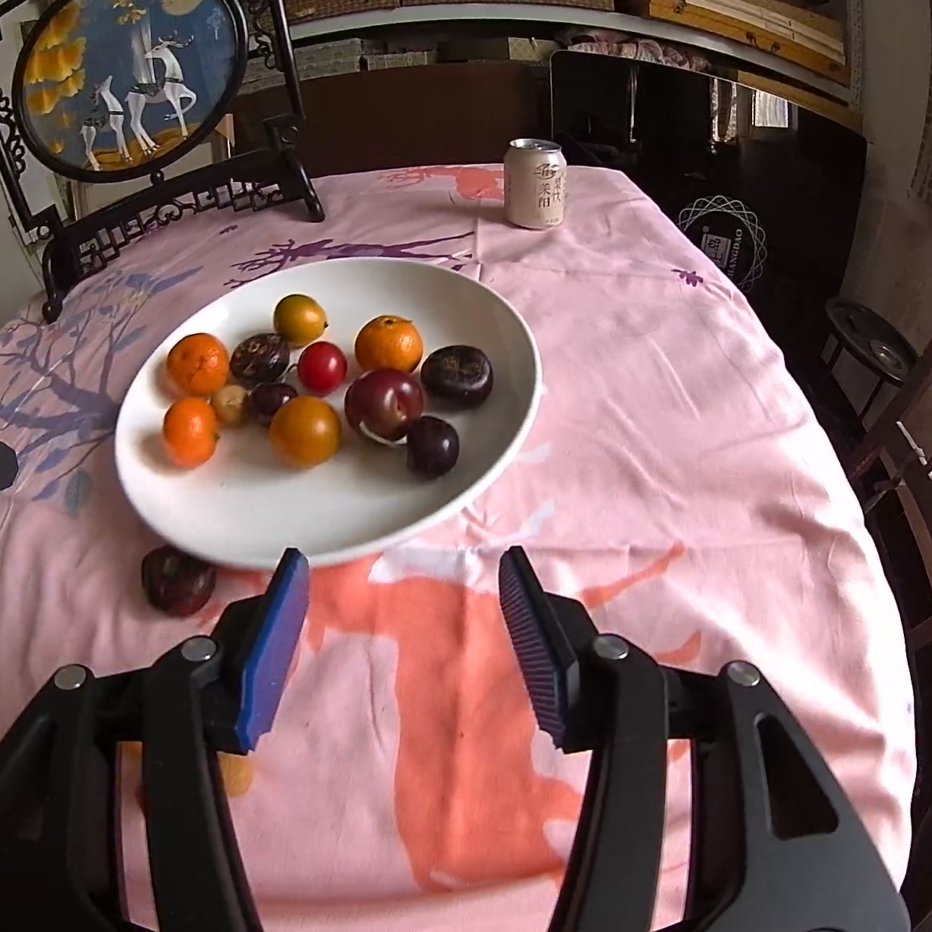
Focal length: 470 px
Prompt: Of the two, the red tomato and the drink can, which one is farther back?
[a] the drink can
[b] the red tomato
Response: a

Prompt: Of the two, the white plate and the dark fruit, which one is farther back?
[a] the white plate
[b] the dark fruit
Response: a

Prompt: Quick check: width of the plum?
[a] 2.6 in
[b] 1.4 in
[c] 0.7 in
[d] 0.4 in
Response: b

